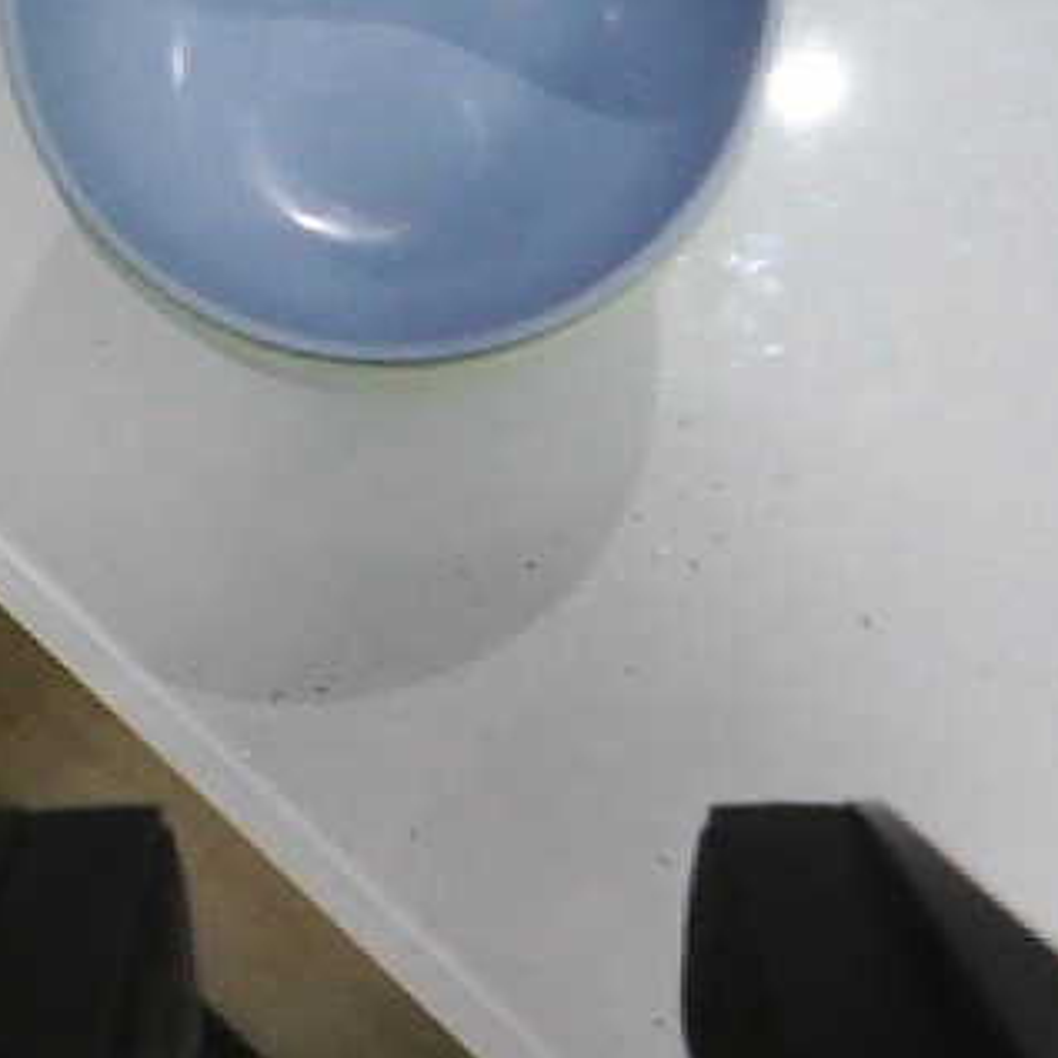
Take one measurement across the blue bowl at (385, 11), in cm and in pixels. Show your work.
Physical size ≈ 13.2 cm
Edge pixels: (5, 43), (759, 43)
Apparent size = 759 - 5 = 754 px
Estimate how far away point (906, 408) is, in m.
0.336
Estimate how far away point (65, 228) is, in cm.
35.7
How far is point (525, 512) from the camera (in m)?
0.333
